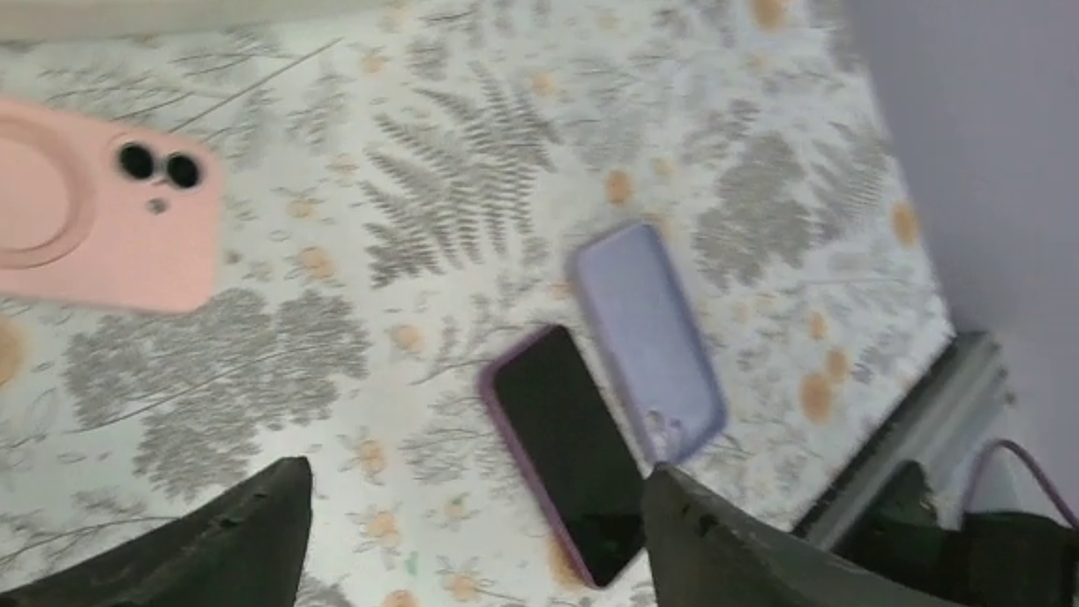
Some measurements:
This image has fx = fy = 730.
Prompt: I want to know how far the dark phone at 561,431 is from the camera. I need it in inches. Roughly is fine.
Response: approximately 16 in

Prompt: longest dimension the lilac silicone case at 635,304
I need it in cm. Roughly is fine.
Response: approximately 15 cm

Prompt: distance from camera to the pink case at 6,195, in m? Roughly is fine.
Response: approximately 0.27 m

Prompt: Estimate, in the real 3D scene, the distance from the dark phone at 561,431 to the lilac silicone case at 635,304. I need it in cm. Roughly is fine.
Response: approximately 10 cm

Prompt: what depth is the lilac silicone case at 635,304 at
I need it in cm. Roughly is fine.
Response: approximately 46 cm

